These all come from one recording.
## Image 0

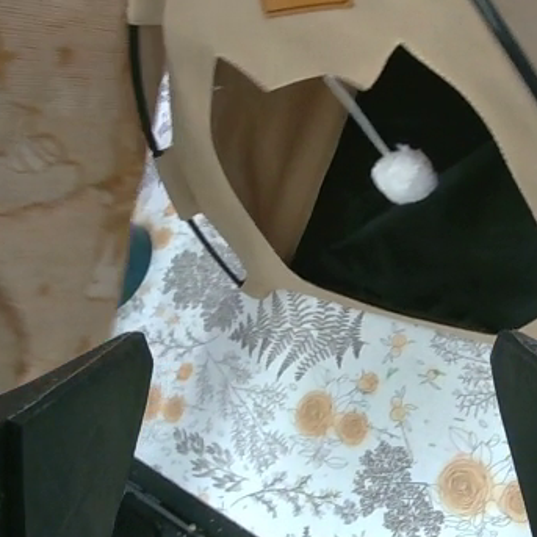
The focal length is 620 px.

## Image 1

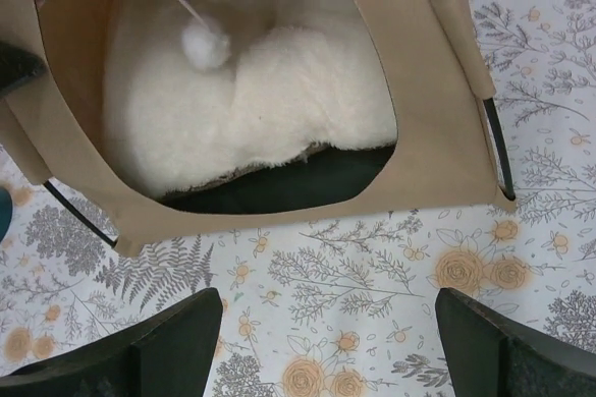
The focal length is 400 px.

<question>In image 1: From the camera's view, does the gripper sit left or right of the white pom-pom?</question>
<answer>right</answer>
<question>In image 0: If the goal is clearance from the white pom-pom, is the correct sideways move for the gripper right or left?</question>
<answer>left</answer>
